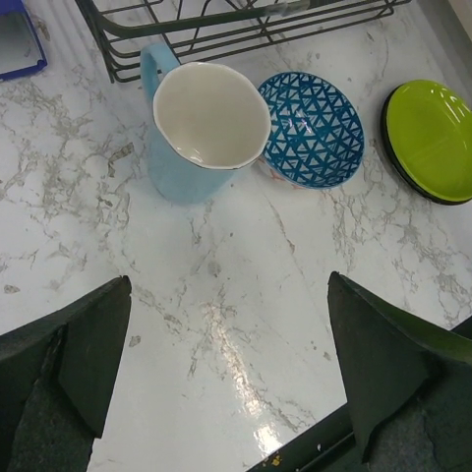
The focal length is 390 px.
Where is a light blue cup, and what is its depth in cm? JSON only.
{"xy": [210, 128], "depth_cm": 30.4}
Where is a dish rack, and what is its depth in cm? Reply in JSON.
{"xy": [130, 29], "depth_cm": 25.7}
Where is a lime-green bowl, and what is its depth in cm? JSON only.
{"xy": [436, 135], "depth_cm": 46.6}
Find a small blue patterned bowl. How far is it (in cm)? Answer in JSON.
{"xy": [316, 147], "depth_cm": 40.2}
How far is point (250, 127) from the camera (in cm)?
28.3
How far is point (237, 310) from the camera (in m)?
0.353
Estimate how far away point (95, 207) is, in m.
0.334
